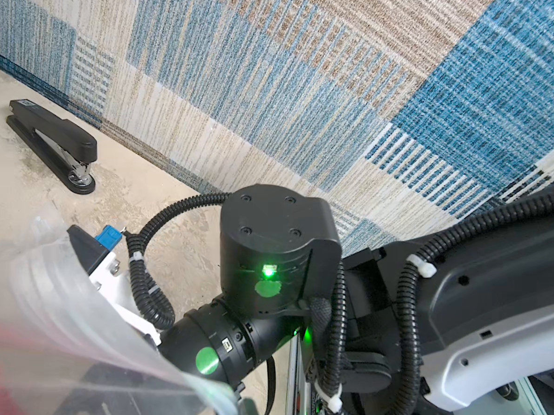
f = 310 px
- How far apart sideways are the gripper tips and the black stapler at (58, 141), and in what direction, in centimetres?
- Left 23.5cm
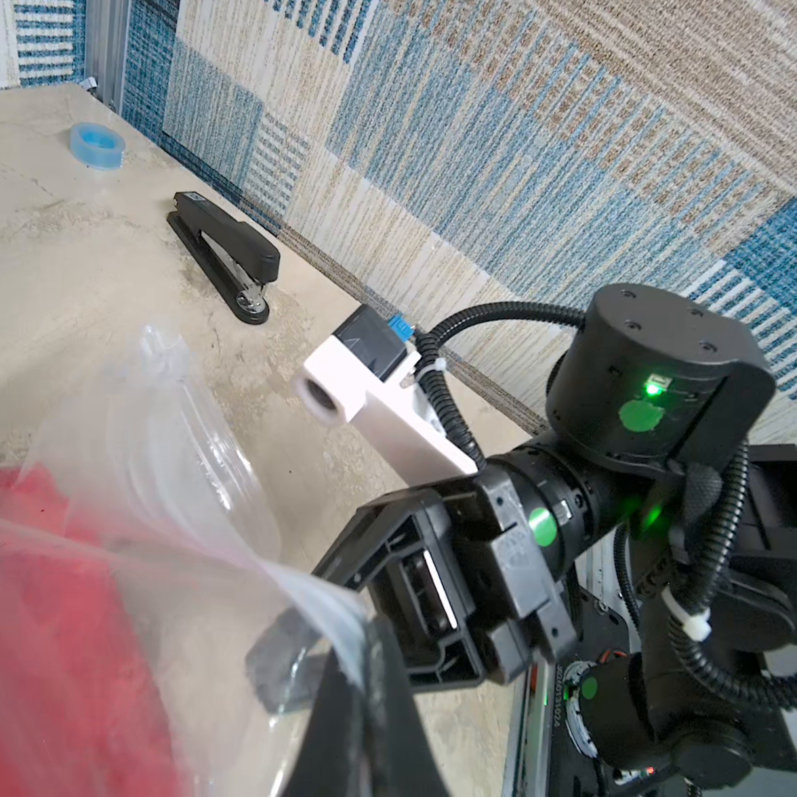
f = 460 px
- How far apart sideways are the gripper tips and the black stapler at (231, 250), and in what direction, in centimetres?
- Left 12.9cm
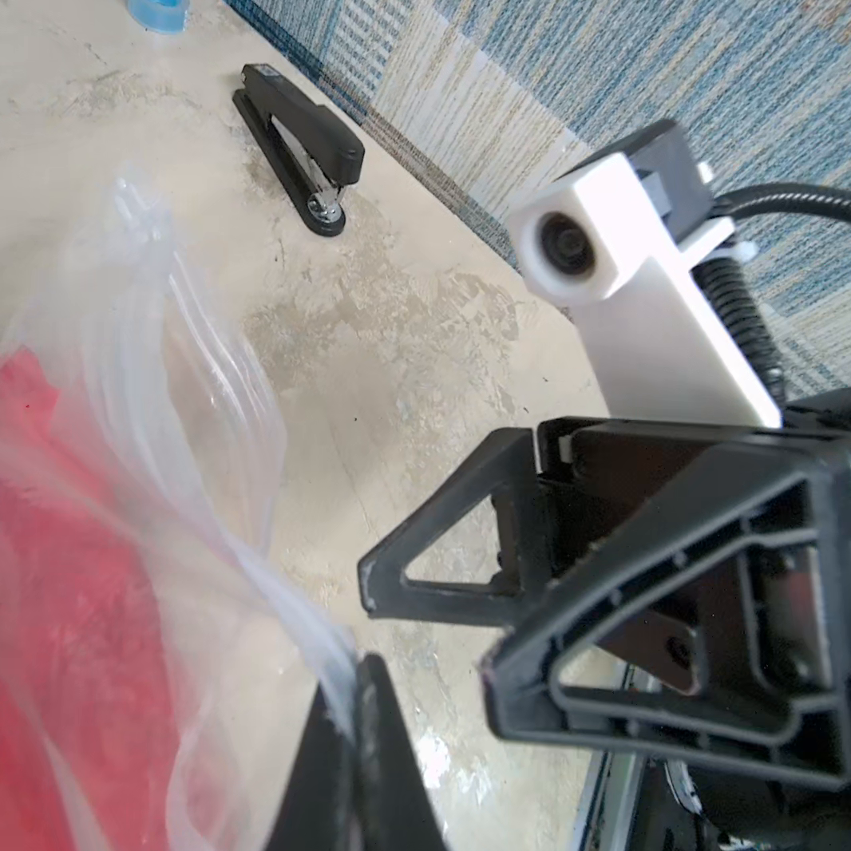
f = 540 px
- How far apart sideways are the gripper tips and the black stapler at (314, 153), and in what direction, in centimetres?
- Left 3.3cm
